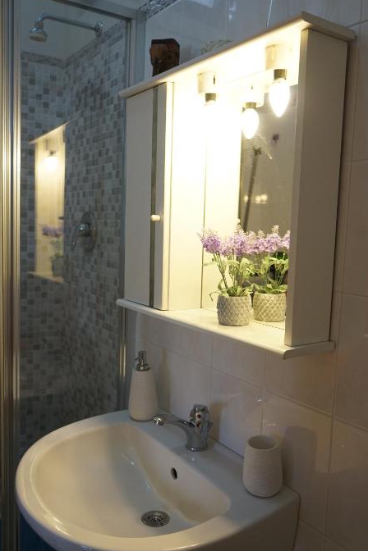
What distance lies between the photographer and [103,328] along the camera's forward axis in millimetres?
1947

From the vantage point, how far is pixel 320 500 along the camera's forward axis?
43.3 inches

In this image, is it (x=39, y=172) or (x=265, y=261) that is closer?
(x=265, y=261)

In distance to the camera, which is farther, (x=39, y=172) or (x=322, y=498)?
(x=39, y=172)

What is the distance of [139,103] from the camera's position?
1.49 metres

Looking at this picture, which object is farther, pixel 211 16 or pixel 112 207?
pixel 112 207

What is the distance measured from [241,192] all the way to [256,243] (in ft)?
0.76

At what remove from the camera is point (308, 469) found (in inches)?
44.3

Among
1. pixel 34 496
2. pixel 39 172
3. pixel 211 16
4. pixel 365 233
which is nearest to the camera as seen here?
pixel 365 233

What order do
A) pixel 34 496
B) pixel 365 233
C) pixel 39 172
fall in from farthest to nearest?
pixel 39 172 > pixel 34 496 > pixel 365 233

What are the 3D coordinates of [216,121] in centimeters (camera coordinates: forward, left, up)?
(143, -9, 43)

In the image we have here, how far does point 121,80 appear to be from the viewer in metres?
1.85

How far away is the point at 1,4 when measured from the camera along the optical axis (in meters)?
1.59

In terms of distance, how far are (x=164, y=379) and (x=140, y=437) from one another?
20 cm

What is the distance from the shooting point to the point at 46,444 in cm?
142

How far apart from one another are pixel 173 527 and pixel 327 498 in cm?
43

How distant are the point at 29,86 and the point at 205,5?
66 centimetres

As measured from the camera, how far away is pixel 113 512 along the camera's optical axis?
1.37 meters

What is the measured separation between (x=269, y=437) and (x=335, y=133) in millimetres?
706

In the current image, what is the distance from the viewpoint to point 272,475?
114cm

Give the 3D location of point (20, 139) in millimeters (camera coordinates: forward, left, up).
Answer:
(1696, 545, 452)

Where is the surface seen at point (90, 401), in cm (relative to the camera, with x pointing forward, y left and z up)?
(197, 36, -49)

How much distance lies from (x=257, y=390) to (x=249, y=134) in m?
0.67
